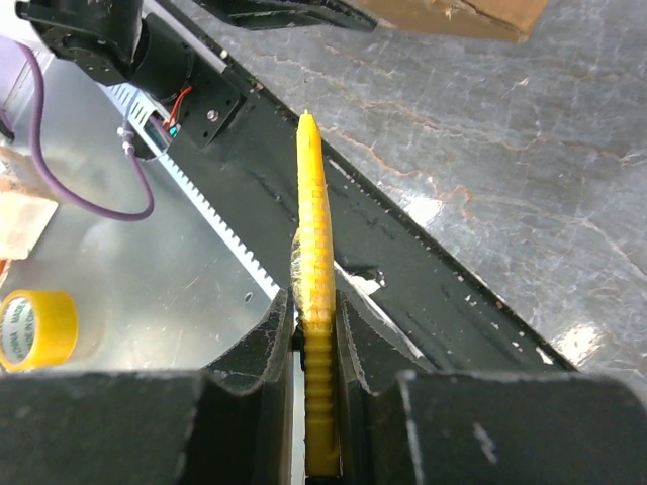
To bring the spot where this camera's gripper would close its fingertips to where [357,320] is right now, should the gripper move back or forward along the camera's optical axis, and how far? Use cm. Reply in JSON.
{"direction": "back", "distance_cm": 3.9}

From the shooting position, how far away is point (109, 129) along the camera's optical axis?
493 mm

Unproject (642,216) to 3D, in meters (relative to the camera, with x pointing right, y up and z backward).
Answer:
(0.198, 0.017, -0.241)

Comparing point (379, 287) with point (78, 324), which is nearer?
point (379, 287)

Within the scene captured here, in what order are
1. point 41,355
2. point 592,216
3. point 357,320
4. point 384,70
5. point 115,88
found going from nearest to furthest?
point 357,320 < point 592,216 < point 384,70 < point 41,355 < point 115,88

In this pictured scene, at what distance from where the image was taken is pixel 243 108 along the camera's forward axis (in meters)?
0.393

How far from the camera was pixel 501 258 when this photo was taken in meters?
0.274

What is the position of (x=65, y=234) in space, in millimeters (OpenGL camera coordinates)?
(-335, 11, -512)

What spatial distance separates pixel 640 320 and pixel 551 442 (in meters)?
0.271

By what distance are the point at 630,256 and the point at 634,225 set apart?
1.9 centimetres

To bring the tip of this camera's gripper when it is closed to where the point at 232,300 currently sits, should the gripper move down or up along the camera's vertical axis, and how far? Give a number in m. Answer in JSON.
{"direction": "down", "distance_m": 0.033}

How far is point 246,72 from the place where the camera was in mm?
399

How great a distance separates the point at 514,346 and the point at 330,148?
21.2cm

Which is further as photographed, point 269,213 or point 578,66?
point 269,213

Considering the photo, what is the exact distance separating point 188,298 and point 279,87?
0.747ft

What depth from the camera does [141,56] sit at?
14.70 inches

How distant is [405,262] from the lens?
30.5 cm

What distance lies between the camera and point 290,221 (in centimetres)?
35.3

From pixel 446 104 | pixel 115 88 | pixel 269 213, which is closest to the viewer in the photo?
pixel 446 104

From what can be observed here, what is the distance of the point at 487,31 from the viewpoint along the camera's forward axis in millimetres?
140

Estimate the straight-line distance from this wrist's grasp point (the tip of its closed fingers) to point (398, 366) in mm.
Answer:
71

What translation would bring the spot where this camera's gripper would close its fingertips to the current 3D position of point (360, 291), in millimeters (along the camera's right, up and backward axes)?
(33, -18, -168)

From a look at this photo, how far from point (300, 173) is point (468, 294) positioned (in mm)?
197

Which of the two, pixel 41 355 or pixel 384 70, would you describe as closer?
pixel 384 70

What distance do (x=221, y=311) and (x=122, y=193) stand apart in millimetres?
208

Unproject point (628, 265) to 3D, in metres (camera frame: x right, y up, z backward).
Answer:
(0.189, -0.013, -0.241)

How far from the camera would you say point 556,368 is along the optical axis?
0.253 meters
